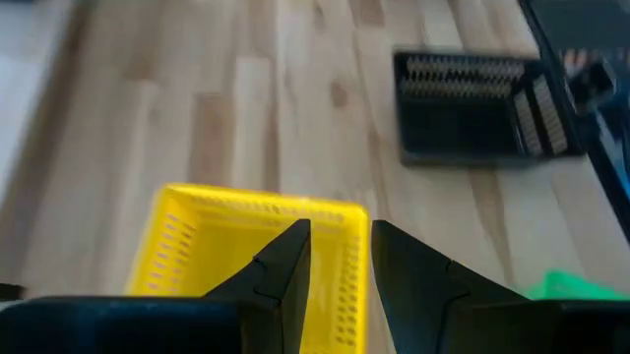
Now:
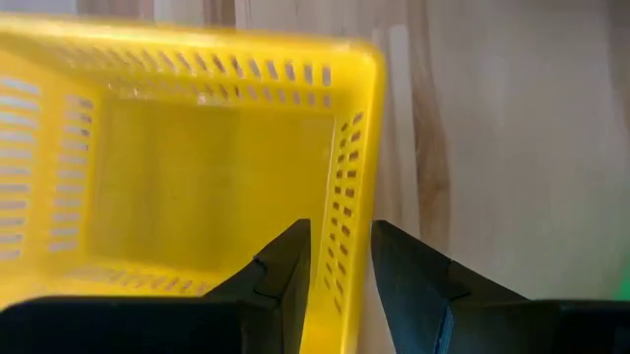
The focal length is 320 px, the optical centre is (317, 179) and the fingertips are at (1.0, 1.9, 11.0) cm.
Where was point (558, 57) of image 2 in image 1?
[454, 211]
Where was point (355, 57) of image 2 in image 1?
[353, 208]
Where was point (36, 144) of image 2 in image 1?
[169, 249]
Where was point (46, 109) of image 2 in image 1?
[177, 229]
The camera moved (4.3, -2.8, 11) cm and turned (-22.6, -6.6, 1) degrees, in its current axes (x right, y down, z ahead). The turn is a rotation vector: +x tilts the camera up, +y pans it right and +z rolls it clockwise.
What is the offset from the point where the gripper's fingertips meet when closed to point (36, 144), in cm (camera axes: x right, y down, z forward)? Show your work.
In image 1: (169, 249)
Lens distortion: small
Without the rotation = (169, 249) rotated by (22.6, 6.6, -1) degrees = (213, 123)
Shift in x = 213 - 36 = 177 px
Pixels from centre = 213 - 317 = -104 px
Depth = (focal length * move right - pixels from centre * move ahead) / shift = (320 * 4.3 - (-104) * 11) / 177 = (1376 - (-1144)) / 177 = 2520 / 177 = 14.2 cm
Right of the camera = (x - centre x) * depth / focal length = (36 - 317) * 14.2 / 320 = -12.5 cm
Down from the camera = (y - centre y) * depth / focal length = (144 - 179) * 14.2 / 320 = -1.6 cm
From the fingertips = (right, down, depth) - fingertips = (-12.5, -1.6, 14.2) - (1.0, 1.9, 11.0) = (-13.5, -3.5, 3.2) cm
Between the fingers? no
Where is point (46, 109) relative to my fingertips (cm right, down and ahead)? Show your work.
In image 1: (177, 229)
Lens distortion: small
Without the rotation = (177, 229) rotated by (22.6, 6.6, -1) degrees = (217, 103)
Shift in x = 217 - 46 = 171 px
Pixels from centre = 217 - 317 = -100 px
Depth = (focal length * move right - pixels from centre * move ahead) / shift = (320 * 4.3 - (-100) * 11) / 171 = (1376 - (-1100)) / 171 = 2476 / 171 = 14.5 cm
Right of the camera = (x - centre x) * depth / focal length = (46 - 317) * 14.5 / 320 = -12.3 cm
Down from the camera = (y - centre y) * depth / focal length = (109 - 179) * 14.5 / 320 = -3.2 cm
From the fingertips = (right, down, depth) - fingertips = (-12.3, -3.2, 14.5) - (1.0, 1.9, 11.0) = (-13.3, -5.1, 3.5) cm
Between the fingers? no
